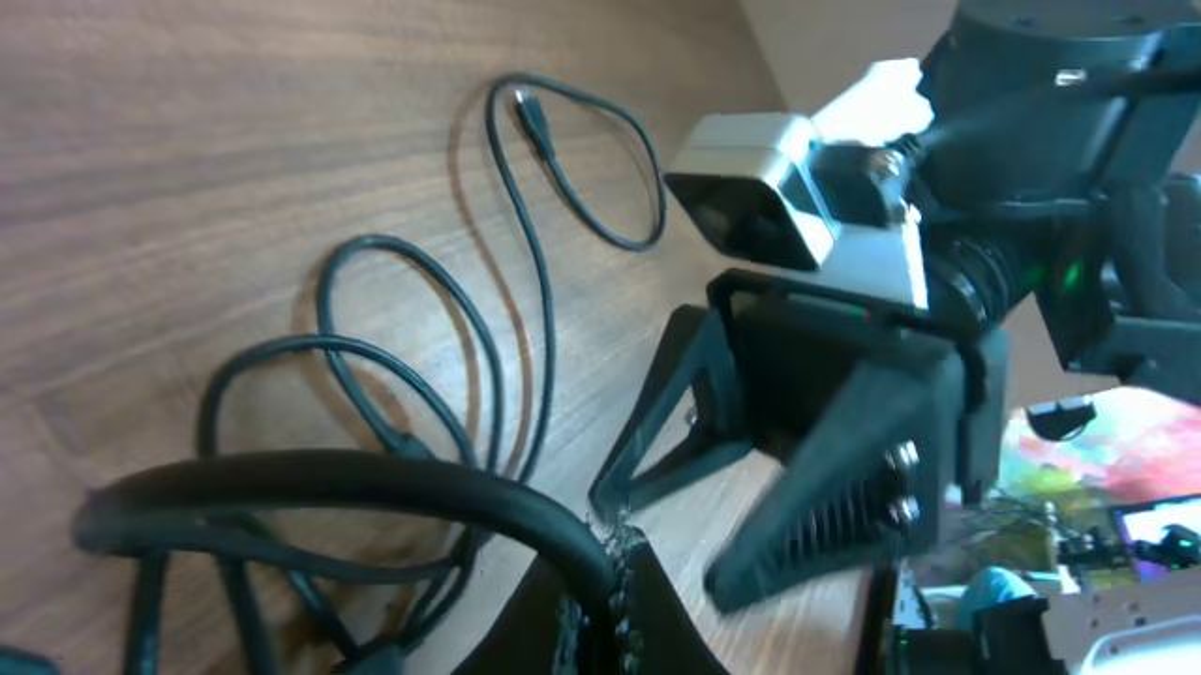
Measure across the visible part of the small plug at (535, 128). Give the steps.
Actual size ≈ 4.8 cm
Opposite edges: (521, 89), (547, 159)
Size in the image = √((547 − 521)² + (159 − 89)²) = 75 px
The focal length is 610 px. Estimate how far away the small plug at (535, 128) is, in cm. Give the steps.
Depth = focal length × actual size / size in the image = 610 × 4.8 / 75 = 39.0 cm
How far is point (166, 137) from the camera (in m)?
0.213
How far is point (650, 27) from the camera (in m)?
0.587
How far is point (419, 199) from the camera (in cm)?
29.6
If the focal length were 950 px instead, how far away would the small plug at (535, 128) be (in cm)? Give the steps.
Depth = focal length × actual size / size in the image = 950 × 4.8 / 75 = 60.8 cm
